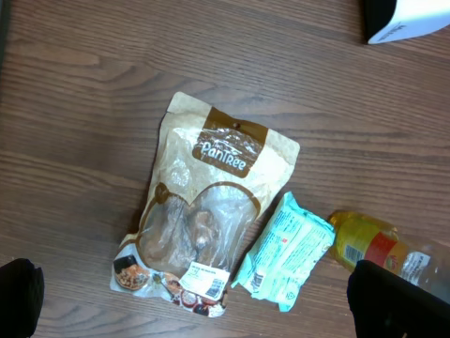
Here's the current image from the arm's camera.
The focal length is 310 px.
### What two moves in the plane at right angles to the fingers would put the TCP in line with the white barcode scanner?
Right: 20.9 centimetres, up: 7.5 centimetres

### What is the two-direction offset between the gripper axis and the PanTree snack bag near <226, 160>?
Right: 4.4 centimetres, down: 6.4 centimetres

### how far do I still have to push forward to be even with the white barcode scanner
25.8 centimetres

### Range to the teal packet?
33.5 centimetres

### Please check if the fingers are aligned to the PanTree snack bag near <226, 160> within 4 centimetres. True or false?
False

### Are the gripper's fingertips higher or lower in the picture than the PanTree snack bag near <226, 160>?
Lower

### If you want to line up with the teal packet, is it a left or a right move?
Right

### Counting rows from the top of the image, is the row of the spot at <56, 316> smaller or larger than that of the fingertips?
Larger

